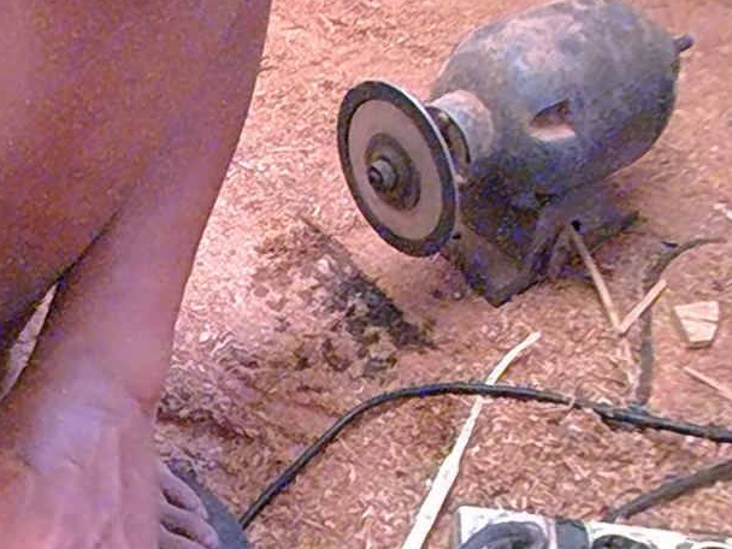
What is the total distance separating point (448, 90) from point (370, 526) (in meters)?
0.306

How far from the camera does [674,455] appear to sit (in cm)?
51.7

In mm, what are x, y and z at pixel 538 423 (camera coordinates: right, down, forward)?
(116, 100, 513)

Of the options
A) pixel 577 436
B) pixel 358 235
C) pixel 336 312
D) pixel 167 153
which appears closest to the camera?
pixel 167 153

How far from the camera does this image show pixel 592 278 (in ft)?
2.049

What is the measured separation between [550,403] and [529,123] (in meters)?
0.194

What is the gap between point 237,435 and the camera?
1.638ft

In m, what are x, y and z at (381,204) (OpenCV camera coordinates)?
(0.010, -0.050, 0.527)

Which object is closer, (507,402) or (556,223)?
(507,402)

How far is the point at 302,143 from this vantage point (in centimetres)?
73.3

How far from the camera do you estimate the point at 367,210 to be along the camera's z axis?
550 millimetres

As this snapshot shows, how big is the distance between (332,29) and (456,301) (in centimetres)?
45.9

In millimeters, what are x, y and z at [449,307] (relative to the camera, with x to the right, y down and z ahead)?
(67, 27, 604)

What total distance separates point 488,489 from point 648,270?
0.275m

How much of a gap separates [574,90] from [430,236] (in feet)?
0.447

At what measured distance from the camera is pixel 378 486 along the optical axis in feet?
1.582

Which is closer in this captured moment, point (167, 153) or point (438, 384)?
point (167, 153)

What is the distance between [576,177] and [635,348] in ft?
0.468

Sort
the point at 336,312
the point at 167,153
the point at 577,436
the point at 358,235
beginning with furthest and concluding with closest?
the point at 358,235 → the point at 336,312 → the point at 577,436 → the point at 167,153

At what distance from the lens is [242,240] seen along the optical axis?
2.083 feet

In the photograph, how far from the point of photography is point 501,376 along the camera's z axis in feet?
1.795

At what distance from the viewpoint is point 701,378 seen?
1.907 feet

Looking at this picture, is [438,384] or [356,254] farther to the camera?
[356,254]
